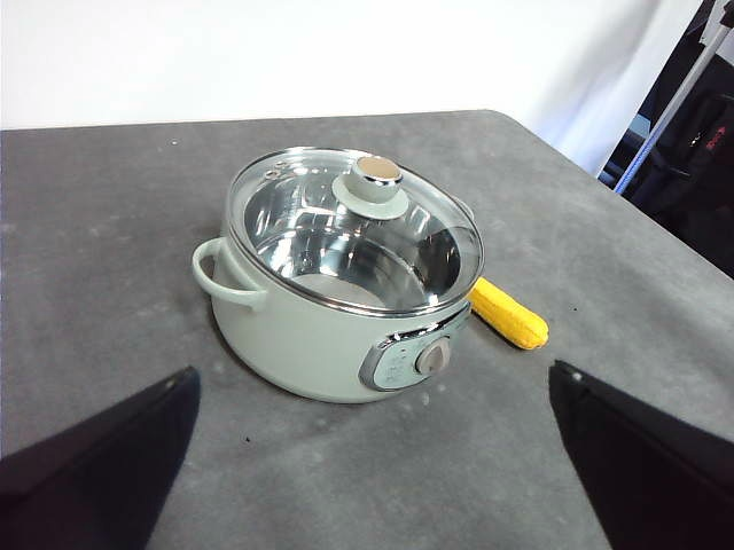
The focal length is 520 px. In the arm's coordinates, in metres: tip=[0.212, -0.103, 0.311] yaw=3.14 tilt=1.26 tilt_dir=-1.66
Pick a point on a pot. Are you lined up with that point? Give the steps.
Pot: at (334, 332)
Where the gripper would land if it went straight down: below the picture
Offset right in the picture ≈ 0.015 m
Offset up in the picture ≈ 0.198 m
Picture right, in the arm's axes = (cos(yaw), sin(yaw)) = (cos(3.14), sin(3.14)) = (-1.000, 0.002)
Picture up, in the arm's axes = (-sin(yaw), cos(yaw)) = (-0.002, -1.000)
Move = offset right × picture right + offset up × picture up = 0.015 × (-1.000, 0.002) + 0.198 × (-0.002, -1.000) = (-0.015, -0.198) m
Goal = tip + move = (0.212, -0.103) + (-0.015, -0.198) = (0.197, -0.301) m
Distance to move = √((-0.015)² + (-0.198)²) = 0.199 m
Lined up (within 0.02 m)? 0.199 ≥ 0.02, so no
